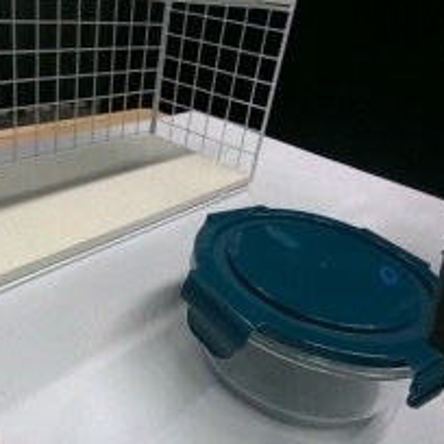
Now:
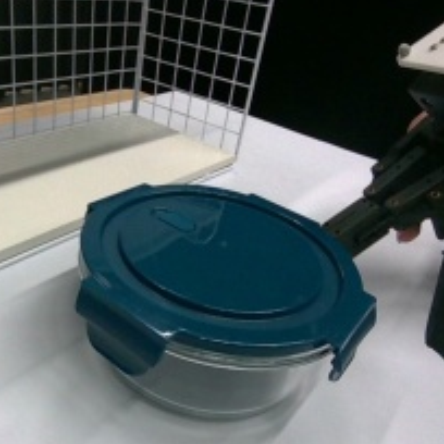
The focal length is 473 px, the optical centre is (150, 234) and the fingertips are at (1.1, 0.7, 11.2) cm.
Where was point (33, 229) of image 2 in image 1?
[53, 246]
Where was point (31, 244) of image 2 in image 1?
[51, 260]
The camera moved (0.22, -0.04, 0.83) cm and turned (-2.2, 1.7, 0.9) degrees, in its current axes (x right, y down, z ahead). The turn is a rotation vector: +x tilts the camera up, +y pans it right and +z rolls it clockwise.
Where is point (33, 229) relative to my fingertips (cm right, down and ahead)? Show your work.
Match in image 1: (53, 246)
Lens distortion: small
Corrected for the turn = (53, 246) rotated by (2.2, -1.7, -0.9) degrees = (38, 229)
Shift in x = 38 - 33 = 5 px, too small to triangulate
Depth ~ 33.6 cm
Right of the camera = (x - centre x) * depth / focal length = (33 - 150) * 33.6 / 473 = -8.3 cm
Down from the camera = (y - centre y) * depth / focal length = (229 - 234) * 33.6 / 473 = -0.4 cm
From the fingertips = (right, down, depth) - fingertips = (-8.3, -0.4, 33.6) - (1.1, 0.7, 11.2) = (-9.4, -1.1, 22.4) cm
Between the fingers? no
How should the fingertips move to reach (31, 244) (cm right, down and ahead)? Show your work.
Match in image 1: (51, 260)
Lens distortion: small
Corrected for the turn = (51, 260) rotated by (2.2, -1.7, -0.9) degrees = (37, 244)
Shift in x = 37 - 31 = 6 px, too small to triangulate
Depth ~ 32.9 cm
Right of the camera = (x - centre x) * depth / focal length = (31 - 150) * 32.9 / 473 = -8.3 cm
Down from the camera = (y - centre y) * depth / focal length = (244 - 234) * 32.9 / 473 = 0.7 cm
From the fingertips = (right, down, depth) - fingertips = (-8.3, 0.7, 32.9) - (1.1, 0.7, 11.2) = (-9.4, 0.0, 21.7) cm
Between the fingers? no
